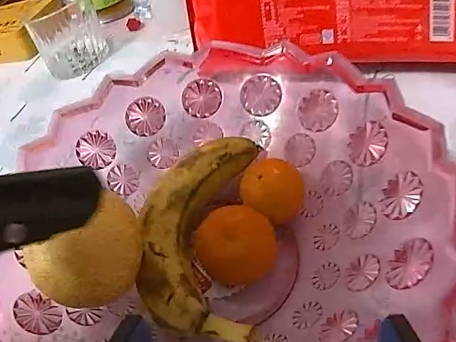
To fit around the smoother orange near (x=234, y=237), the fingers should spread 46 mm.
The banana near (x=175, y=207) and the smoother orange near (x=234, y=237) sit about 47 mm from each other.
